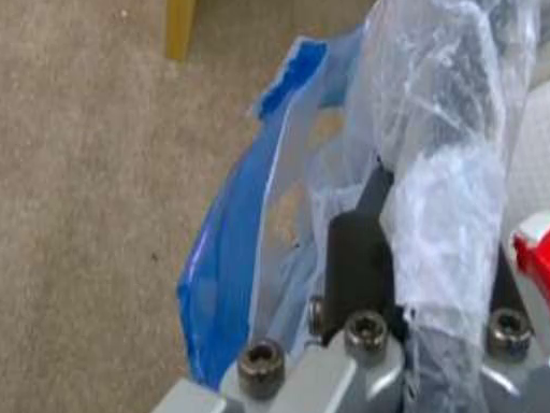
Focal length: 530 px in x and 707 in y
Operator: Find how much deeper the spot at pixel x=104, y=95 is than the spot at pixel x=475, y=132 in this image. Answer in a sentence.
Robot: It's 49.0 centimeters deeper.
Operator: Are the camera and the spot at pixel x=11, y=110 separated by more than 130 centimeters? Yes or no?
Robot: No.
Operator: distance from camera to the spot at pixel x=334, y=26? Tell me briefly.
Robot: Roughly 72.1 centimeters.
